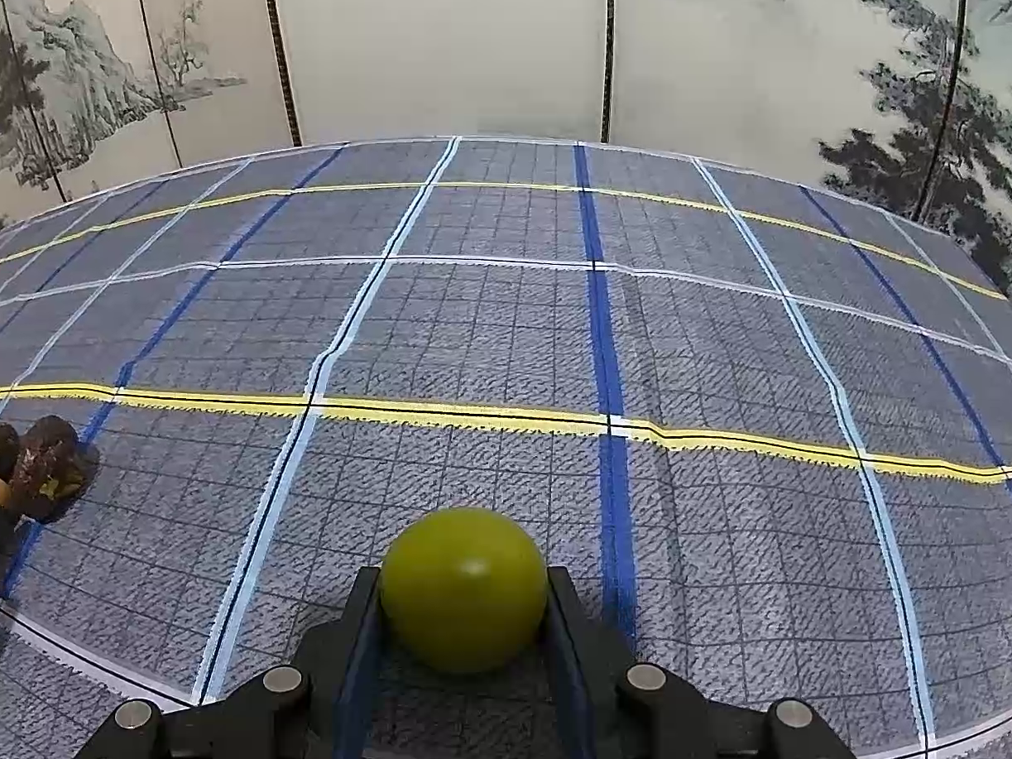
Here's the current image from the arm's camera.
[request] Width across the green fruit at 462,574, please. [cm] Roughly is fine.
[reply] About 3 cm.
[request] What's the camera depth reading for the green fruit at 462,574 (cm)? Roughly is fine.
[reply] About 9 cm.
